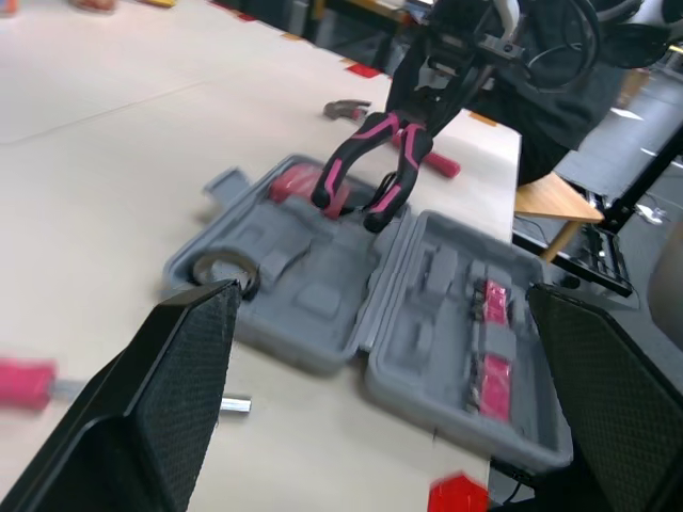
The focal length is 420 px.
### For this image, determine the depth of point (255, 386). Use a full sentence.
In this image, the depth of point (255, 386) is roughly 214 mm.

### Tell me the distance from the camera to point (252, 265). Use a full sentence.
The distance from the camera to point (252, 265) comes out to 259 mm.

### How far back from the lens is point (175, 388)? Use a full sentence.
Looking through the camera, point (175, 388) is about 67 mm away.

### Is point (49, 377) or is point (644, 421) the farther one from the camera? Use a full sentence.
Seen from the camera, of point (49, 377) and point (644, 421) the further one is point (49, 377).

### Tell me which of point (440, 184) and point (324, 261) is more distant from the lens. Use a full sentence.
Seen from the camera, of point (440, 184) and point (324, 261) the further one is point (440, 184).

